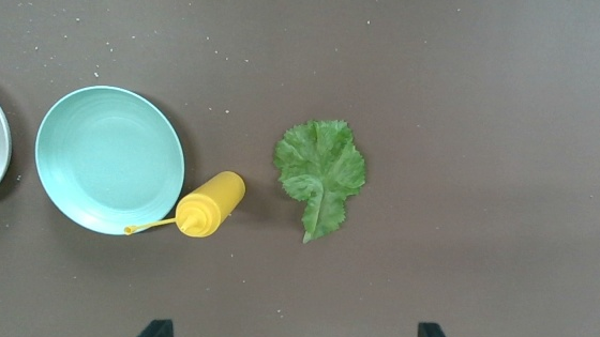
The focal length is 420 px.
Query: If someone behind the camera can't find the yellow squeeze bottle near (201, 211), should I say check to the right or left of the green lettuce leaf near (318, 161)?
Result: left
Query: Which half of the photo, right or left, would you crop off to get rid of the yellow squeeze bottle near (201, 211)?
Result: left
